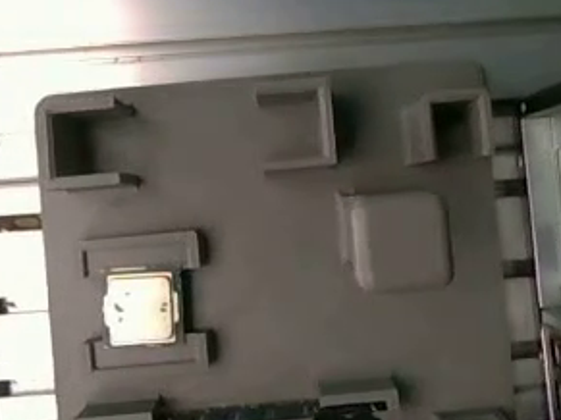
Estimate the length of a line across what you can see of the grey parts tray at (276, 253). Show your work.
Real size ≈ 21.7 cm
Opposite edges: (50, 320), (500, 285)
Size in the image = √((500 - 50)² + (320 - 285)²) = 451 px
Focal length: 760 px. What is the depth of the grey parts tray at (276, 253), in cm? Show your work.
Depth = focal length · real size / size in the image = 760 · 21.7 / 451 = 36.6 cm
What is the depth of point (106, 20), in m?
0.377
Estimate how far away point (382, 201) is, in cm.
23.0
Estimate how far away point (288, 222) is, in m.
0.366
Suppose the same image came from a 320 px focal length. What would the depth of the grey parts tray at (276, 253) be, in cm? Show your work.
Depth = focal length · real size / size in the image = 320 · 21.7 / 451 = 15.4 cm
